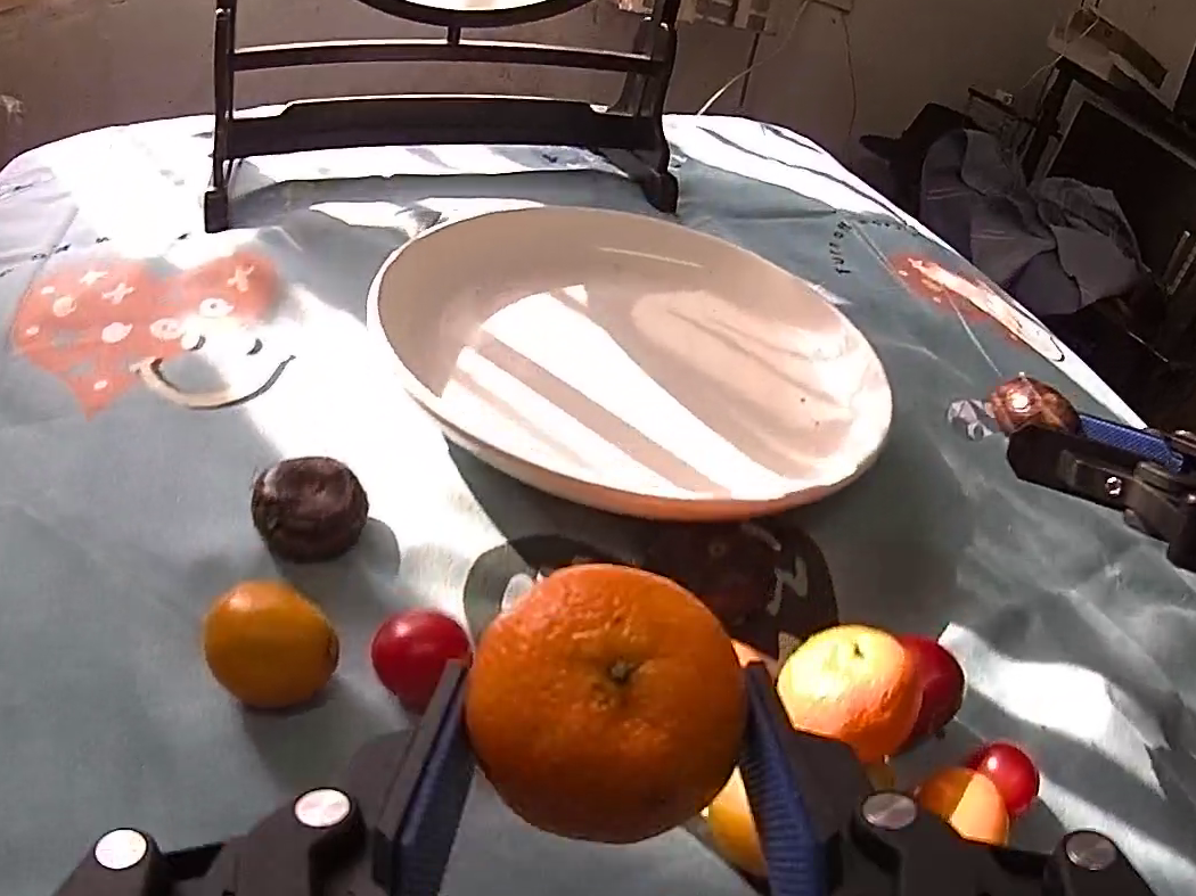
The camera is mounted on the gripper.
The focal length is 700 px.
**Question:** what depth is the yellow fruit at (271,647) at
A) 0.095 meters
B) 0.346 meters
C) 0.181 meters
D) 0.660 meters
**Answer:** C)

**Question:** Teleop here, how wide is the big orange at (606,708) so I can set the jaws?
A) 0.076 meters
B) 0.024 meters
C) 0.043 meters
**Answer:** C)

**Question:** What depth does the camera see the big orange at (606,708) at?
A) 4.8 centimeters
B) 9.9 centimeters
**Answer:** B)

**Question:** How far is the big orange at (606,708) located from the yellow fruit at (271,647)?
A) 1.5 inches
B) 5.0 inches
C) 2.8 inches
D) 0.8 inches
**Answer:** B)

